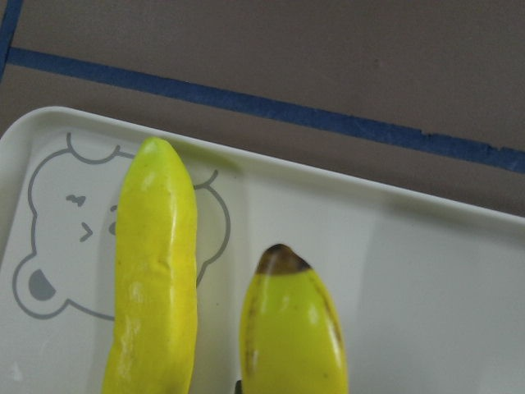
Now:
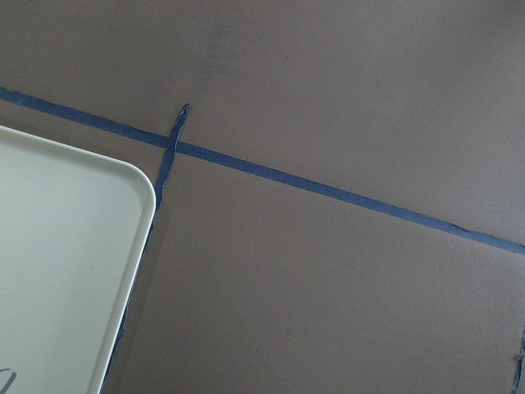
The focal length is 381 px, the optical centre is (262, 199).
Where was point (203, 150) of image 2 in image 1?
out of view
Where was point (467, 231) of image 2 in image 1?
out of view
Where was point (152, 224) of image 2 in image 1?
out of view
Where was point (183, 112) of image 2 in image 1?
out of view
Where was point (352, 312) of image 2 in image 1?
out of view
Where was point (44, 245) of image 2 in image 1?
out of view
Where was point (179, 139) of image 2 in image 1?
out of view
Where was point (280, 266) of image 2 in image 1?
out of view
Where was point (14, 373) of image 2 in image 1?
out of view
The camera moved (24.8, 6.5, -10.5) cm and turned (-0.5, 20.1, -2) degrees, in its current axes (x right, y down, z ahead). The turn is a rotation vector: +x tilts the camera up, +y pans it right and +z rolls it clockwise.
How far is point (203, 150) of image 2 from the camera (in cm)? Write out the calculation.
Match in image 1: out of view, so can't triangulate
Depth by eye ≈ 33.8 cm
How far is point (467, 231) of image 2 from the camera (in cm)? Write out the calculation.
Match in image 1: out of view, so can't triangulate
Depth by eye ≈ 39.1 cm
